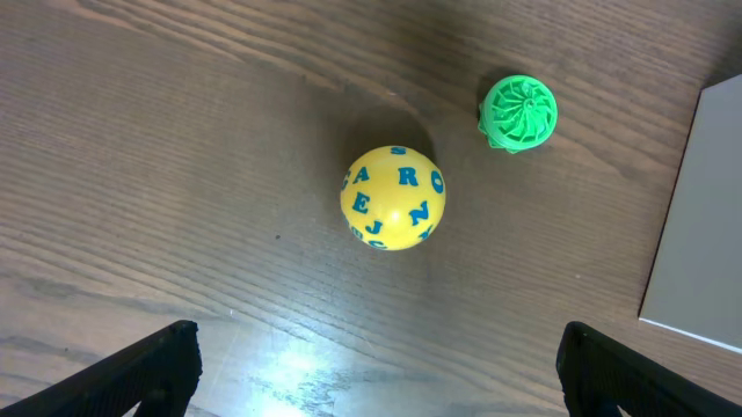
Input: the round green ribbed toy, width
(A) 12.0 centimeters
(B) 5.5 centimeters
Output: B
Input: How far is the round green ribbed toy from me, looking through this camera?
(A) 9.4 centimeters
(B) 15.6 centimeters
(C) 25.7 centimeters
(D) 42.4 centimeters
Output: C
